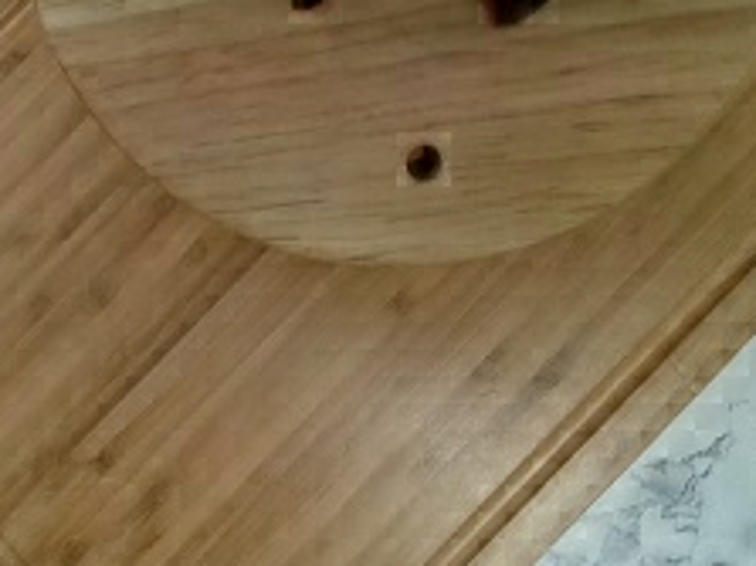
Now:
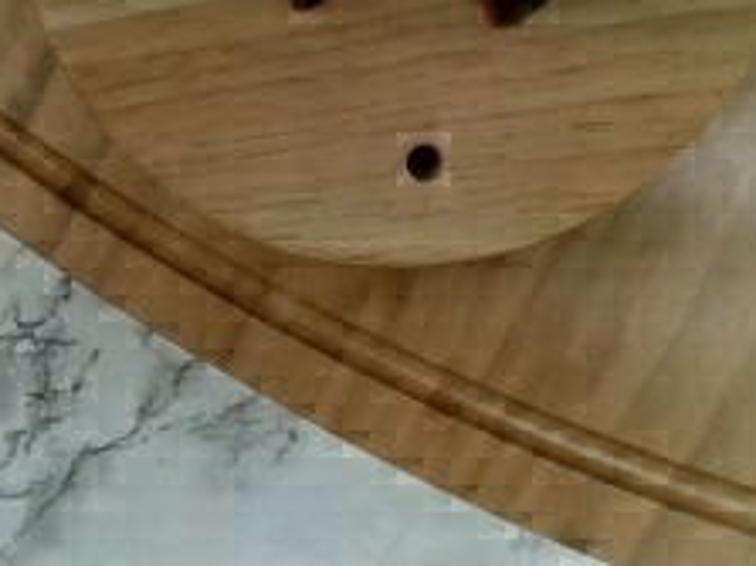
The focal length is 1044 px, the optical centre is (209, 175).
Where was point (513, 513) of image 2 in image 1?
out of view
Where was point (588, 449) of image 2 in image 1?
out of view
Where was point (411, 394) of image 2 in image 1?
out of view
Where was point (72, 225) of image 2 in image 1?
out of view
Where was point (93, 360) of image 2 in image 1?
out of view
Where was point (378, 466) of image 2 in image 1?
out of view
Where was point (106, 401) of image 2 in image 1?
out of view
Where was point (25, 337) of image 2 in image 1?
out of view
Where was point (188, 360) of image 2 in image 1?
out of view
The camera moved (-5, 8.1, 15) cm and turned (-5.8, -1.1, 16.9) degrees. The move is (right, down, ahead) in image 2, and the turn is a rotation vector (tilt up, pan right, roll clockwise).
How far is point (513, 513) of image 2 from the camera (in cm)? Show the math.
Match in image 1: out of view, so can't triangulate
Estimated depth ≈ 23.3 cm
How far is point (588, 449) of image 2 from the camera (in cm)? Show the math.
Match in image 1: out of view, so can't triangulate
Estimated depth ≈ 22.9 cm
